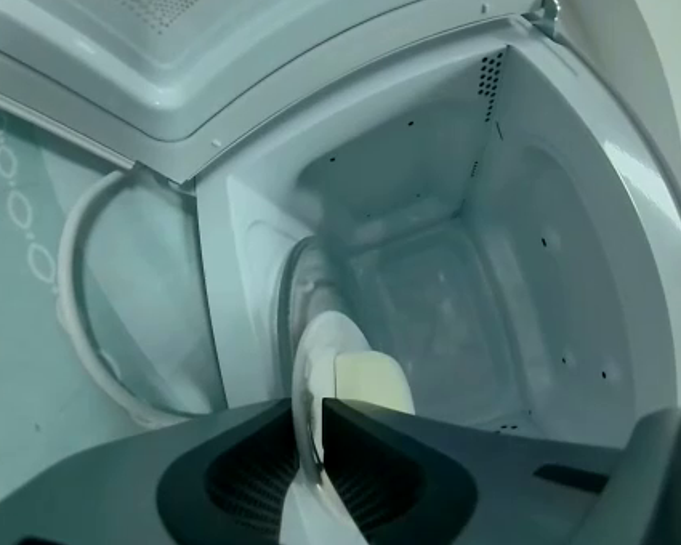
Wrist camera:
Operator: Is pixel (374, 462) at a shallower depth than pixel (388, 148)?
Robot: yes
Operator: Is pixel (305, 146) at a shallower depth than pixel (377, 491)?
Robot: no
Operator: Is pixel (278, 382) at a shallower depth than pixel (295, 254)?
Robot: yes
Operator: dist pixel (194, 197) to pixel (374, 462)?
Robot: 7.3 inches
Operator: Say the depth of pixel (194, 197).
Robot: 6.0 inches
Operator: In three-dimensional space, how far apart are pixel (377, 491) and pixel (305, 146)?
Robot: 6.6 inches
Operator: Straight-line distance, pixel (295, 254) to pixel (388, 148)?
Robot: 4.0 inches
